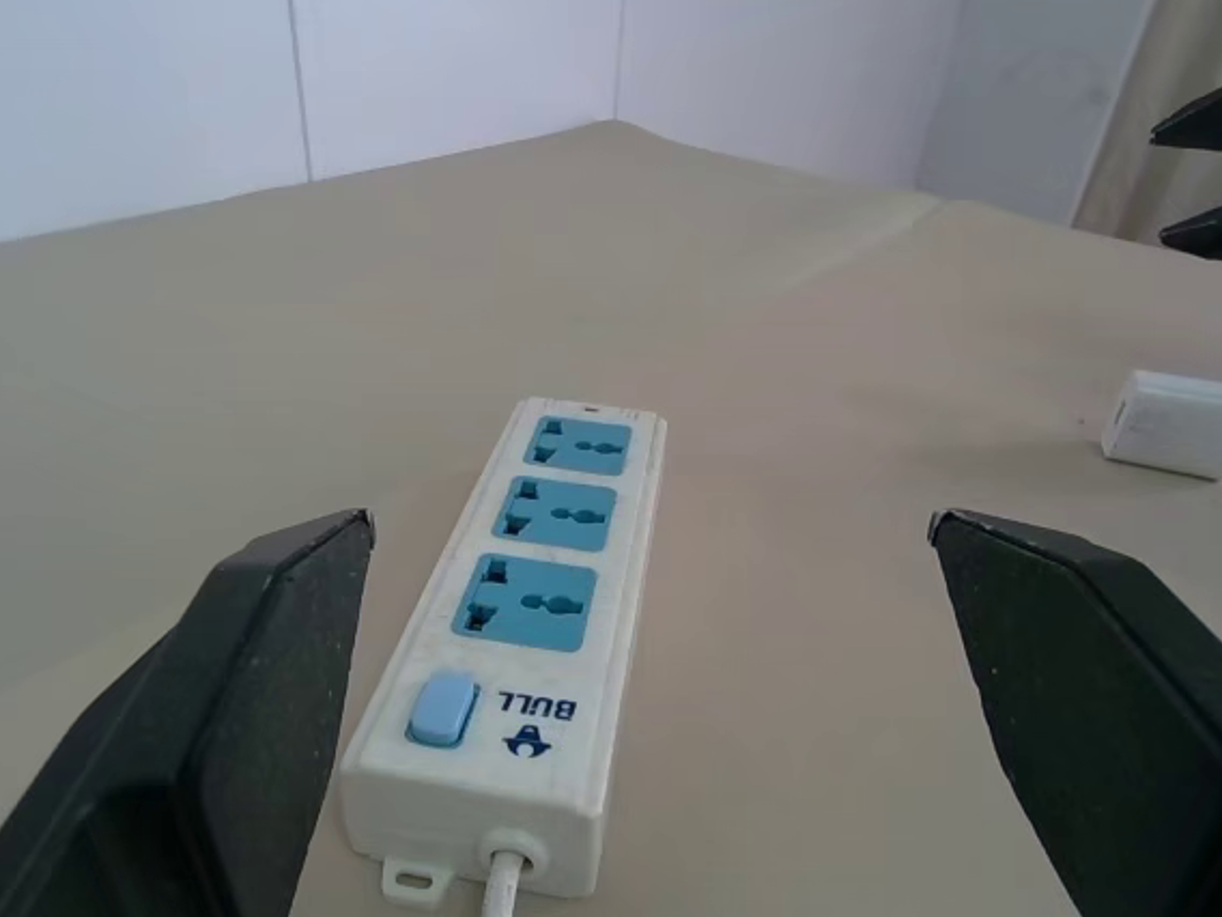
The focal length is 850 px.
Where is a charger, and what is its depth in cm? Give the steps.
Location: (1180, 422)
Endpoints: (1173, 472), (1188, 376)
Apparent size = √((1188 − 1173)² + (472 − 376)²) = 97 px
True size ≈ 4.0 cm
Distance = focal length × true size / apparent size = 850 × 4.0 / 97 = 35.1 cm
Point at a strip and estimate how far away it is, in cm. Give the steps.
Location: (519, 646)
Endpoints: (385, 668), (619, 705)
Apparent size = √((619 − 385)² + (705 − 668)²) = 237 px
True size ≈ 5.3 cm
Distance = focal length × true size / apparent size = 850 × 5.3 / 237 = 19.0 cm
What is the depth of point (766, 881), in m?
0.192
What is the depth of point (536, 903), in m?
0.185
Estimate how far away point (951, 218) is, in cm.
68.6
